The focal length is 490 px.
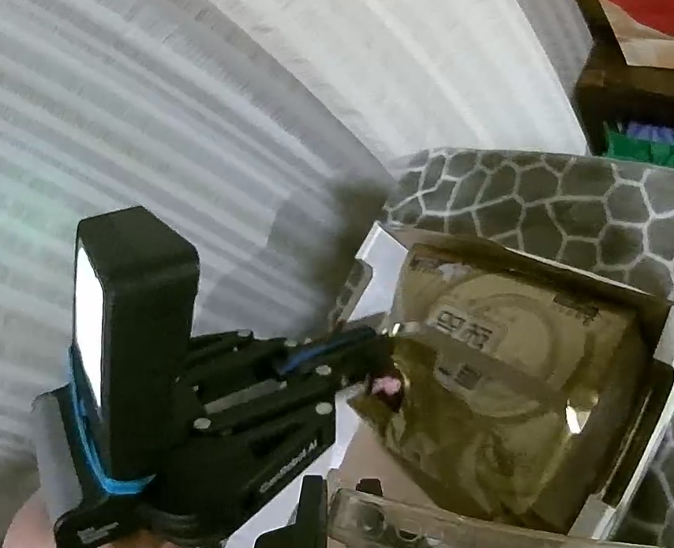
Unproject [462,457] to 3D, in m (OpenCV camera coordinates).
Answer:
(0.053, 0.075, 0.187)

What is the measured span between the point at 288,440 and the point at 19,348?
369 mm

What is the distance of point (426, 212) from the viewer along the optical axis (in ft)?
1.134

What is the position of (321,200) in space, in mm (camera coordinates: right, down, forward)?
(-16, -79, 516)

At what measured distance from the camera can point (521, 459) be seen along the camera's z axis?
6.44 inches

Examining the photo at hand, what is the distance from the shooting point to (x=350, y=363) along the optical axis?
0.750 feet

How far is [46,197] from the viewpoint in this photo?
1.280ft

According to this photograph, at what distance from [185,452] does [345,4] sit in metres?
0.335

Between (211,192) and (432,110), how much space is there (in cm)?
22.2

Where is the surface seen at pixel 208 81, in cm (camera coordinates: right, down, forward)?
(-10.2, -16.0, 36.7)

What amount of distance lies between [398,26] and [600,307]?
0.306m

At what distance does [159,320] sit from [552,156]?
26.3 centimetres

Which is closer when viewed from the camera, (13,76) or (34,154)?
(13,76)

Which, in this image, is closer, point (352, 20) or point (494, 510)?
point (494, 510)

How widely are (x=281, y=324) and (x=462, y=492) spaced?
16.72 inches

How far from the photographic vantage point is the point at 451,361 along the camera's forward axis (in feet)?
0.673

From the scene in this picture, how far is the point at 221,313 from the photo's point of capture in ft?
1.782

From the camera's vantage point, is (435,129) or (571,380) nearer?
(571,380)

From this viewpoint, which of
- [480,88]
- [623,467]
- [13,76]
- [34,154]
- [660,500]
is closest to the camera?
[623,467]

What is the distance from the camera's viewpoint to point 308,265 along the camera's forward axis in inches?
22.05

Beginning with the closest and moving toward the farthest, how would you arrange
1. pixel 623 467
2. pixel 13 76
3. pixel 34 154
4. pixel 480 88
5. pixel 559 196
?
pixel 623 467
pixel 559 196
pixel 13 76
pixel 34 154
pixel 480 88

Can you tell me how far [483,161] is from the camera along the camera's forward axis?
0.329 metres

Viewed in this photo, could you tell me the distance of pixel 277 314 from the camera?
1.898 ft
